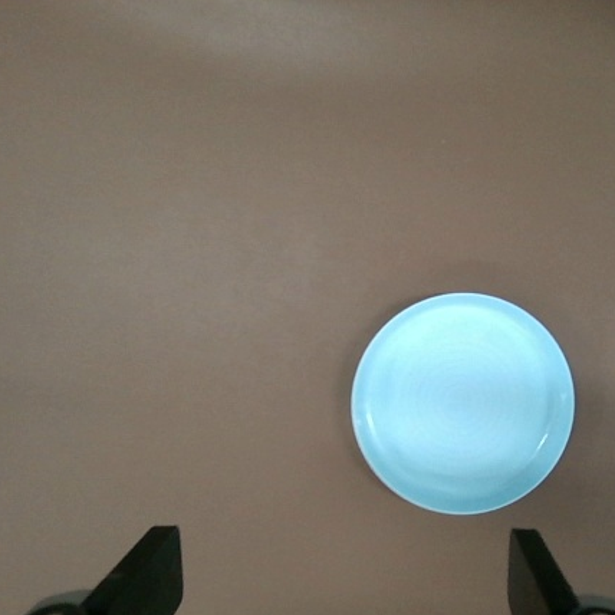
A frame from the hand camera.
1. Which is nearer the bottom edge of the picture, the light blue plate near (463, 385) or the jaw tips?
the jaw tips
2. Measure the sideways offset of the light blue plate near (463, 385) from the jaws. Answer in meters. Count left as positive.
-0.081
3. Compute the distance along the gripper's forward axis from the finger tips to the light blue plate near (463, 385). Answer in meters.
0.315
